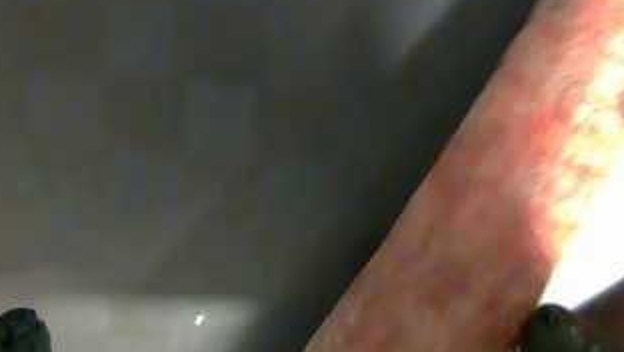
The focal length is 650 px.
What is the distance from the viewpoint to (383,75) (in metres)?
0.099

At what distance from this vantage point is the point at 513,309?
0.306ft

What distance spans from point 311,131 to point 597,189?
42 mm

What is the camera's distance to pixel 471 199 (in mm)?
91

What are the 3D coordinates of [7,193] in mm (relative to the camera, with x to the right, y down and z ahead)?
(-52, 3, 109)

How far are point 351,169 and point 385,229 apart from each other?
0.040 feet

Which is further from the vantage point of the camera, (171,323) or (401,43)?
(171,323)

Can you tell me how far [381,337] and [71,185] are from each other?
5.6 centimetres

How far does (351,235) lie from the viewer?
0.111 metres

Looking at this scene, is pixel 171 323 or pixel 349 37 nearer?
pixel 349 37

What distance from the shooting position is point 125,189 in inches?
4.27

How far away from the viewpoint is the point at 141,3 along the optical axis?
0.314 ft

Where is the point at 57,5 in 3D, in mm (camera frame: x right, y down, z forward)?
(-39, -26, 96)

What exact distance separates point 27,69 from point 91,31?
13 mm

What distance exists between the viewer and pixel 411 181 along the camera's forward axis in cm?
10.7

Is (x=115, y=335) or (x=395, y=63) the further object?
(x=115, y=335)

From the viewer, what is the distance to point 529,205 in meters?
0.088

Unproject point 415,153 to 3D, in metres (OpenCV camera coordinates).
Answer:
(0.016, -0.004, 0.105)

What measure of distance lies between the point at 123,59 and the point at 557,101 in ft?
0.208

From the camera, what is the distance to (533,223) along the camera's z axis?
0.089 meters

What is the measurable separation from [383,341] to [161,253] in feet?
0.135
